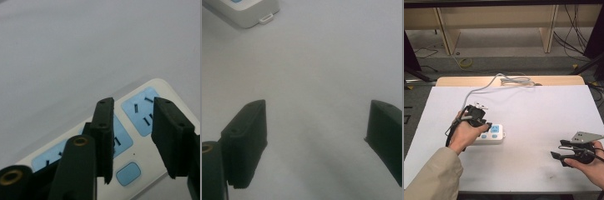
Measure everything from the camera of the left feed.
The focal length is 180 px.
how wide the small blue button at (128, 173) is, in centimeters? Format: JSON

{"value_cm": 1.2}

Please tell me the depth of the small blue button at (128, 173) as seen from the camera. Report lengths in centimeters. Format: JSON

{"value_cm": 13.9}

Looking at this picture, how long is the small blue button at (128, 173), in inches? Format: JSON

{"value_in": 0.7}

